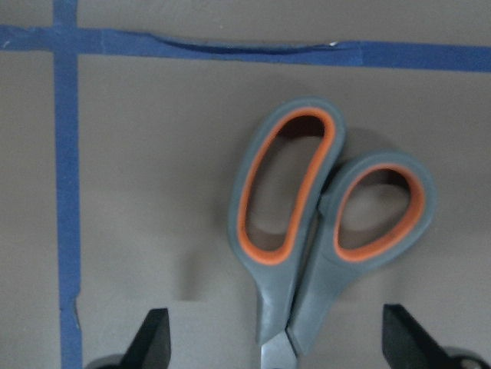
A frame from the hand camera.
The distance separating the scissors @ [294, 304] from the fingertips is 1.5 cm.
